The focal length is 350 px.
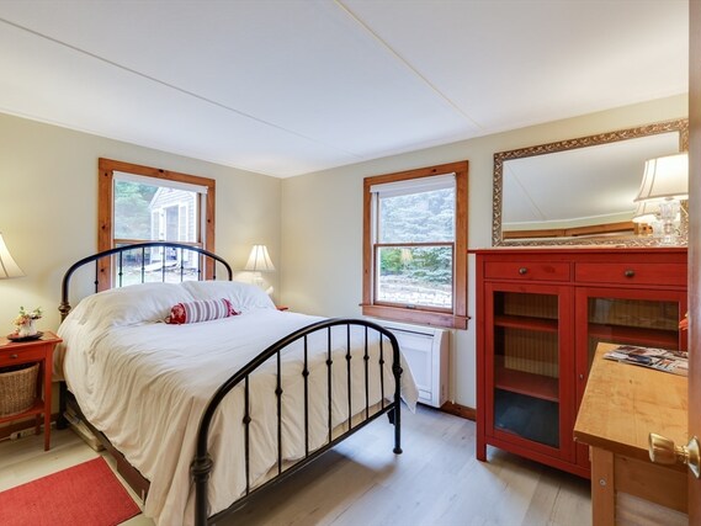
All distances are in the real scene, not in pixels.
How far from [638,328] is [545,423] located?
29.4 inches

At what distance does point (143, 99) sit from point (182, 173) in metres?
1.21

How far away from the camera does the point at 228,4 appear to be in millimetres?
1450

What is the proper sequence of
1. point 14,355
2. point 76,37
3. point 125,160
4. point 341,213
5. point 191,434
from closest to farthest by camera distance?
point 191,434
point 76,37
point 14,355
point 125,160
point 341,213

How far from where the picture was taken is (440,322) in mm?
3164

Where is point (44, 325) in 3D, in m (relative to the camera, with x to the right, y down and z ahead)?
(-2.33, 0.48, 2.58)

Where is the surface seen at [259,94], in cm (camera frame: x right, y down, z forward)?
(-58, -108, 223)

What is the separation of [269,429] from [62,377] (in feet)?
6.80

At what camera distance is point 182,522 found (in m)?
1.25

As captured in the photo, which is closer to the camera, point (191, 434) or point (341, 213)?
point (191, 434)

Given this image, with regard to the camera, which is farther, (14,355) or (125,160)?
(125,160)

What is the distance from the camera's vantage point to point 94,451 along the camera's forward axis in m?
2.29

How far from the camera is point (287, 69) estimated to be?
195cm

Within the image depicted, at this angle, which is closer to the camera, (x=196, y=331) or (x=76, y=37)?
(x=76, y=37)

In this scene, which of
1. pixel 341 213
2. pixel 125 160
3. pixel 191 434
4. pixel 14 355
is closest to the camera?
pixel 191 434

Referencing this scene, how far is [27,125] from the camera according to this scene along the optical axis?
2490 millimetres

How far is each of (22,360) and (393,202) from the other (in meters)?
3.15

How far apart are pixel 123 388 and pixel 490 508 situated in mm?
1994

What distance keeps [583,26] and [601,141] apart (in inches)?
41.8

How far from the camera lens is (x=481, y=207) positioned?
295 cm

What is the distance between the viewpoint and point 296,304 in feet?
14.0

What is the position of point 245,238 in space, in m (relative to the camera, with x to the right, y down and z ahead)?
(-1.21, -0.28, 4.01)

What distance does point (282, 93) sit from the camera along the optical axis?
222 centimetres
